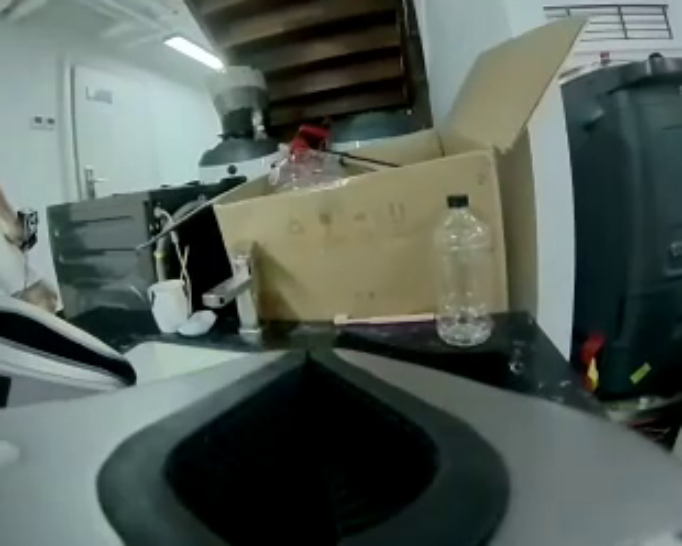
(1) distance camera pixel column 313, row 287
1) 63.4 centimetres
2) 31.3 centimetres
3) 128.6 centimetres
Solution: 1
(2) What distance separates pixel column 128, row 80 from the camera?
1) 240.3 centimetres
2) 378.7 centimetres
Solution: 1
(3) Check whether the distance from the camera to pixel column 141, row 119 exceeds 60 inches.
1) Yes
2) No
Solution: 1
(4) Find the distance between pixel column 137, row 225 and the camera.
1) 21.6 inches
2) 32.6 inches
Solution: 2
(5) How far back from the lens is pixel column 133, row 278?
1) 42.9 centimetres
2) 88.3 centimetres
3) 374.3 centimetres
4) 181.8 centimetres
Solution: 2
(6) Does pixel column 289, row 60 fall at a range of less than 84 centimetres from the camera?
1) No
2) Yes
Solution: 1
